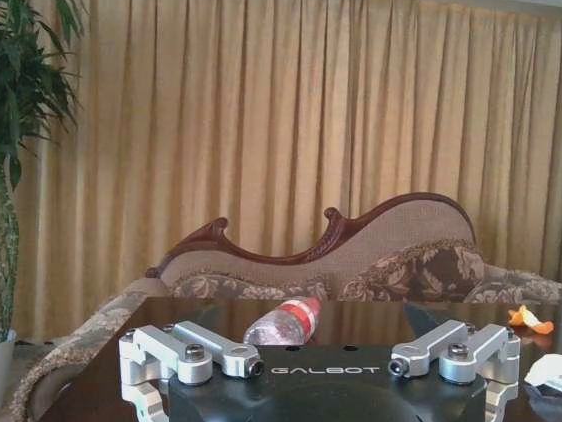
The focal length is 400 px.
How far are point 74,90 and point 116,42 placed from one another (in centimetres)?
37.4

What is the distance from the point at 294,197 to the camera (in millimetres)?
2539

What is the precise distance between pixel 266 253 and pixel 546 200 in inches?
79.85

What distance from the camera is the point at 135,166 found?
95.08 inches

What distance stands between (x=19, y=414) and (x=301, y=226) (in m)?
1.78

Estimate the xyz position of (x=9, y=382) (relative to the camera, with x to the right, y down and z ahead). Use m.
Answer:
(-1.339, 0.848, 1.954)

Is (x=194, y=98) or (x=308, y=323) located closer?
(x=308, y=323)

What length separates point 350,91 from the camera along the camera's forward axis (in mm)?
2523

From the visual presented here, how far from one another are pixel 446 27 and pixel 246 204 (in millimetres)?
1798

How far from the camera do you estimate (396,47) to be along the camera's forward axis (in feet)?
8.56

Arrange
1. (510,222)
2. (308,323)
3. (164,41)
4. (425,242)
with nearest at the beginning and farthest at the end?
(308,323)
(425,242)
(164,41)
(510,222)

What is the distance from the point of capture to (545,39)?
2.74 m

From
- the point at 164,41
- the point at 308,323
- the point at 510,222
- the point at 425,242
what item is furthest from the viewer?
the point at 510,222

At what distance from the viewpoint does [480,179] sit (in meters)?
2.69

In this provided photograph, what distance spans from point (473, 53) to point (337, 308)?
261.1 cm

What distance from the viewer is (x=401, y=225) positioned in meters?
2.02

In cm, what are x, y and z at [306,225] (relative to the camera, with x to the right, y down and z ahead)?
(16.4, 9.3, 252.6)

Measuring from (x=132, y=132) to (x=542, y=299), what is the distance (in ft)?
7.34

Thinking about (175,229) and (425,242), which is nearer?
(425,242)

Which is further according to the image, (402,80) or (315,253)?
(402,80)

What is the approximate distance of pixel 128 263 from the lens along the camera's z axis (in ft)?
8.04

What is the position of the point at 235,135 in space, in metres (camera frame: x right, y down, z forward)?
(-0.280, -0.467, 2.467)

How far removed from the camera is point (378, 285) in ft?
5.76
